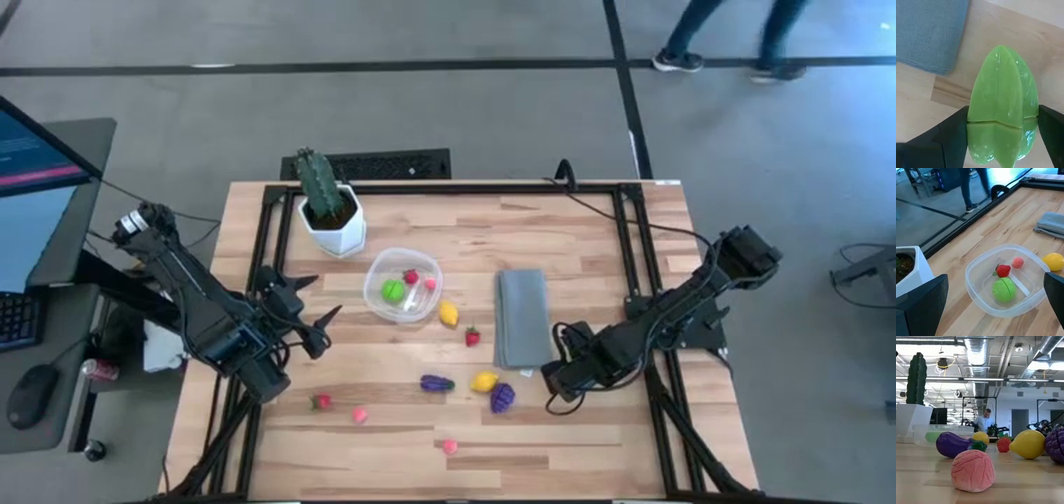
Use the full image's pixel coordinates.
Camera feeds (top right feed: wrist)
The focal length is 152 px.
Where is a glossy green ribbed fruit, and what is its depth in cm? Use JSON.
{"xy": [1002, 109], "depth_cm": 9.1}
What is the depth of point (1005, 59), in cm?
9.3
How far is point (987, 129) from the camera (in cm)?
9.1
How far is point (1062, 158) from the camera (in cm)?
7.5
